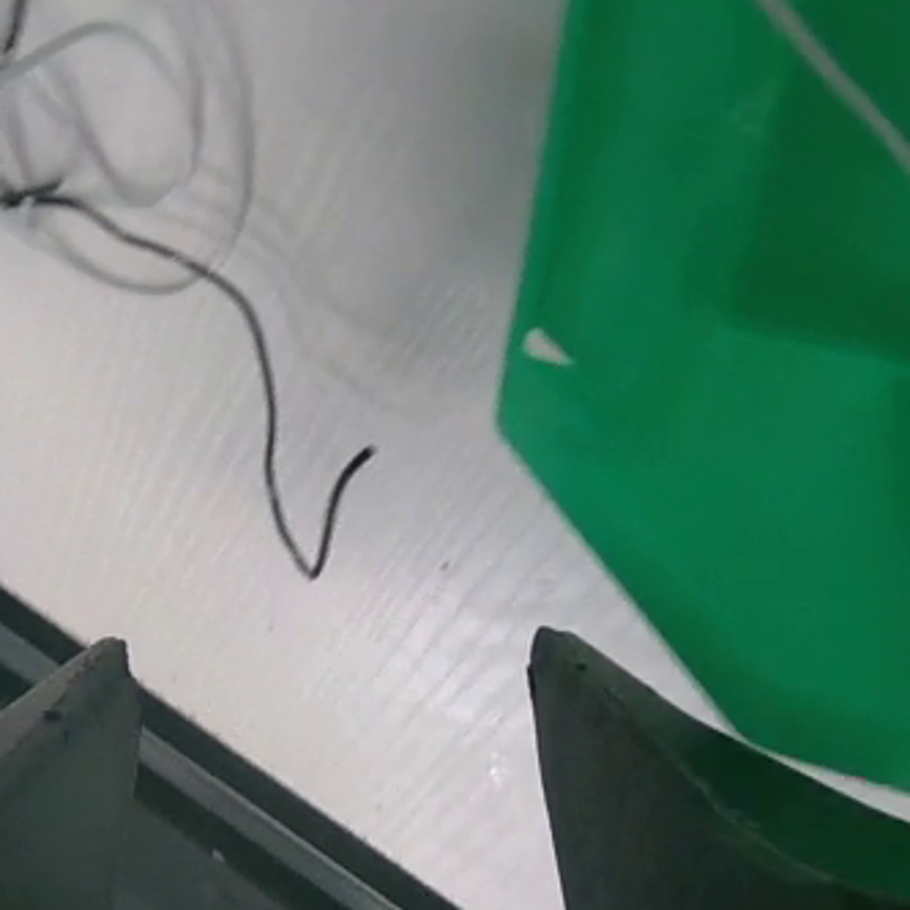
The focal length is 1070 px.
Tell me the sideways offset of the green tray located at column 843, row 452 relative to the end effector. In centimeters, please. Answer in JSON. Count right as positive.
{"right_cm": 7.7}

